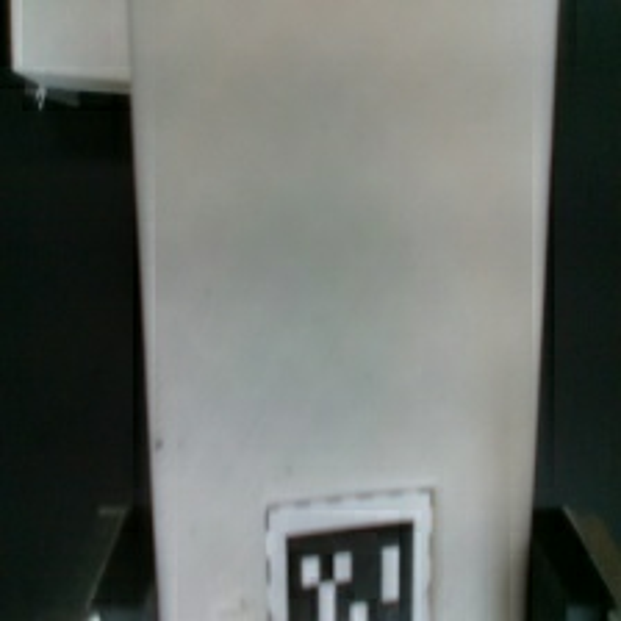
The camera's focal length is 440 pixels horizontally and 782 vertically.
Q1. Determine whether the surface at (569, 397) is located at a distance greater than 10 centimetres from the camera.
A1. Yes

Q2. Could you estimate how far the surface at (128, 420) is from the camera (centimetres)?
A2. 22.7

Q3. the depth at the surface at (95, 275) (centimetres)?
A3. 21.9

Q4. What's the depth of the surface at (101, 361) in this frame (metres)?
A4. 0.223

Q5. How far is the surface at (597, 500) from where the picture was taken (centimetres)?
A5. 27.6

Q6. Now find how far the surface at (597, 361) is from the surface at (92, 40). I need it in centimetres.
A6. 28.9

